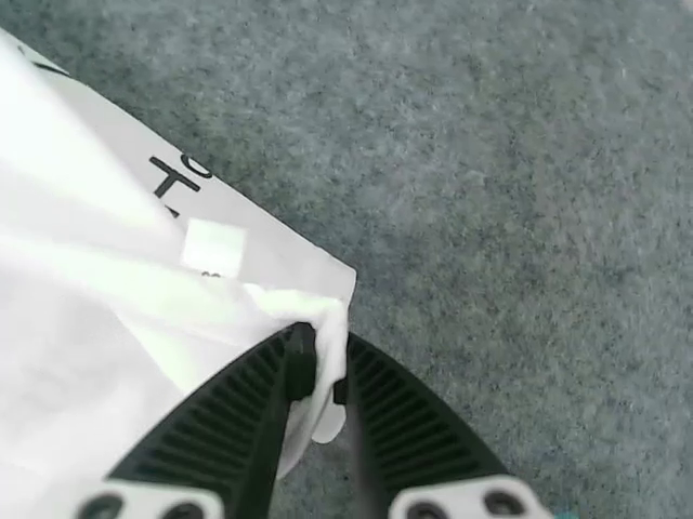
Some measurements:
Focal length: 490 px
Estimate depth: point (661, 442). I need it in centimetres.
approx. 26.4 centimetres
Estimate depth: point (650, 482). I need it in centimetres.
approx. 26.6 centimetres
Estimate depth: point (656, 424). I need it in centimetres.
approx. 26.1 centimetres
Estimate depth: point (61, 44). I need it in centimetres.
approx. 17.2 centimetres
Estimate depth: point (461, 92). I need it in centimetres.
approx. 21.3 centimetres
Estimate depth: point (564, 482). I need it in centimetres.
approx. 24.9 centimetres
